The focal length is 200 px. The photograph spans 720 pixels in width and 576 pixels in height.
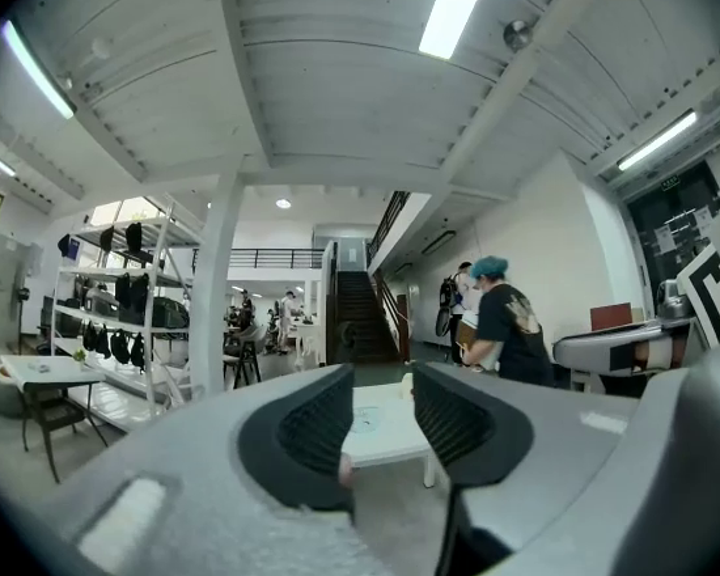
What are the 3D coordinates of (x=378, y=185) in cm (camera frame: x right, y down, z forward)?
(20.2, -116.2, 204.1)

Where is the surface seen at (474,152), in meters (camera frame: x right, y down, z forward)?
(1.262, -1.505, 1.682)

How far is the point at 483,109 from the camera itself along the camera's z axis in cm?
108.5

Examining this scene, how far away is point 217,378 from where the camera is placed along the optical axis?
5.070 ft

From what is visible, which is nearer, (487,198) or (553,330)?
(553,330)

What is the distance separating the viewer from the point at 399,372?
300.8cm

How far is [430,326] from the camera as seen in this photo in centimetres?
474.2

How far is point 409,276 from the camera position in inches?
205.88

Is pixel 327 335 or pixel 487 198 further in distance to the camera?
pixel 327 335

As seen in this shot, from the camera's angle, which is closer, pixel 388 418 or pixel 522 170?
pixel 388 418

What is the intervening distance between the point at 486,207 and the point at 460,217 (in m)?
0.52

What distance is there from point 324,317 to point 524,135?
12.447 feet

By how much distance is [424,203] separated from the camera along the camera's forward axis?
239.9cm

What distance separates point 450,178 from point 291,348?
4.39 meters

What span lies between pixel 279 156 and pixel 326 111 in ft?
2.50

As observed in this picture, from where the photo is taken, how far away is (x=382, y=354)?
3.90m

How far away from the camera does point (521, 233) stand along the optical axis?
2092 mm

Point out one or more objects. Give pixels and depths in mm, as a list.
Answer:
- distant table (389, 443): 521 mm
